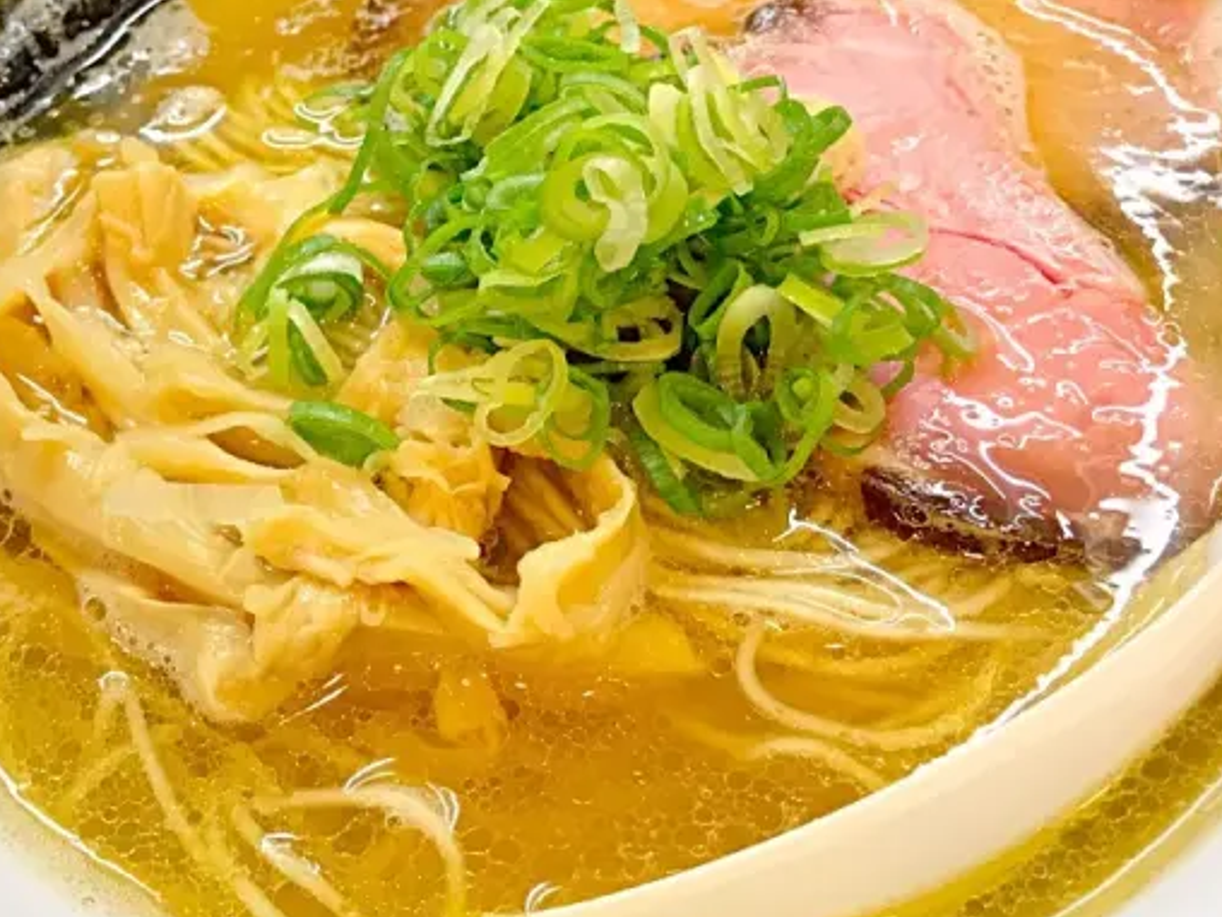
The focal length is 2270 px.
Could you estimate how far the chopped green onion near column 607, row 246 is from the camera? 23 centimeters
